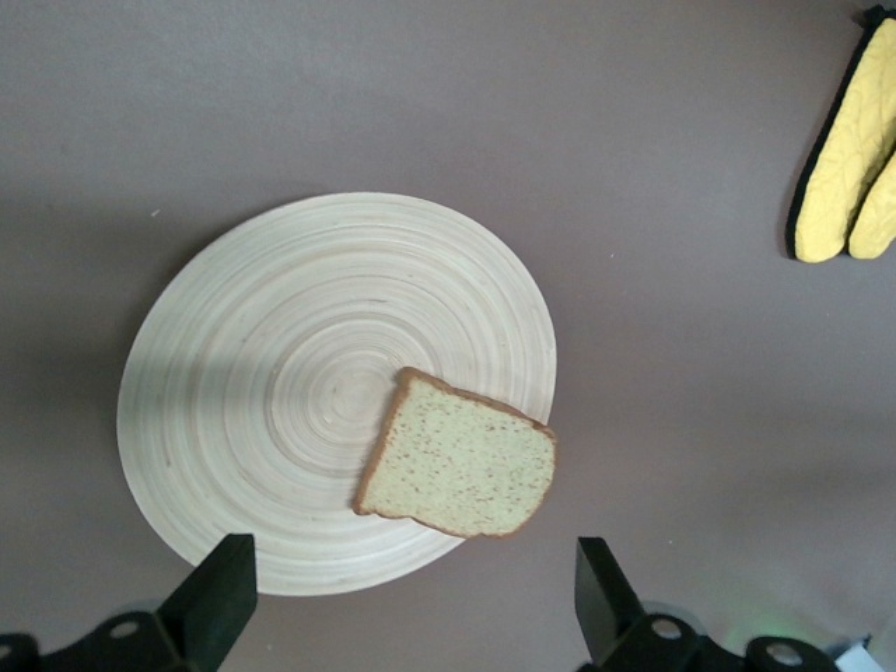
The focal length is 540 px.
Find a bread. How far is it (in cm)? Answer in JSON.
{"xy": [459, 457], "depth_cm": 41.1}
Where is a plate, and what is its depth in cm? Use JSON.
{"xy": [265, 377], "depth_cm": 36.0}
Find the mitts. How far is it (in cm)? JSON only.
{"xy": [849, 154], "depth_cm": 52.0}
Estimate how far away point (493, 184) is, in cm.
39.5
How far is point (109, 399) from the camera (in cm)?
33.6
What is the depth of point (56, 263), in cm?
29.9
